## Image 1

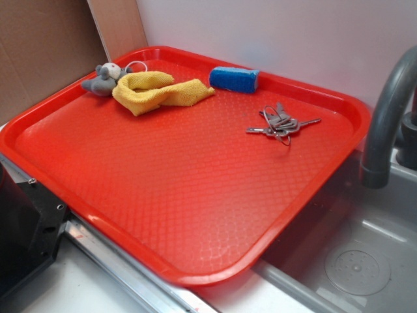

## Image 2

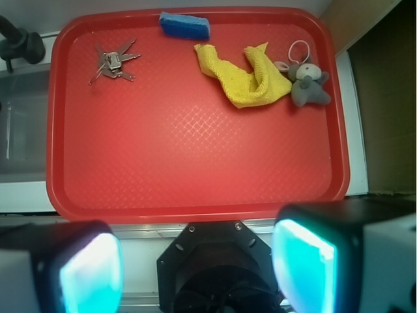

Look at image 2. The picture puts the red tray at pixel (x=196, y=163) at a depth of 298 millimetres.
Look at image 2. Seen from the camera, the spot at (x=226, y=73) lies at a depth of 281 millimetres.
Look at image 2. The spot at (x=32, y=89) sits 312 millimetres from the camera.
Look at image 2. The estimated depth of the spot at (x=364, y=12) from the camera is 231 millimetres.
